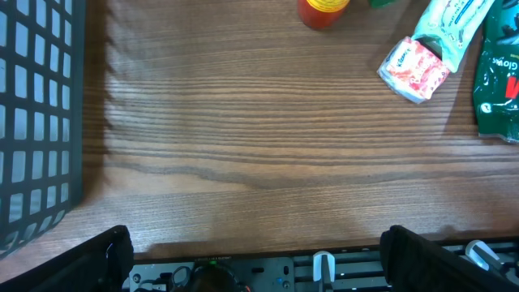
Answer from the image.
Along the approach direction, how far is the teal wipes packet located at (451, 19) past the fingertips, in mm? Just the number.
301
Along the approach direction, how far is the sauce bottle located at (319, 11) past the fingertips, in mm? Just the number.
271
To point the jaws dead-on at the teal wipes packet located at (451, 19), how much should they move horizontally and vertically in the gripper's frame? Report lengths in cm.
right 24.4, then up 7.2
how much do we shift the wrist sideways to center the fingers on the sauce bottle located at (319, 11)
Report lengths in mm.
right 69
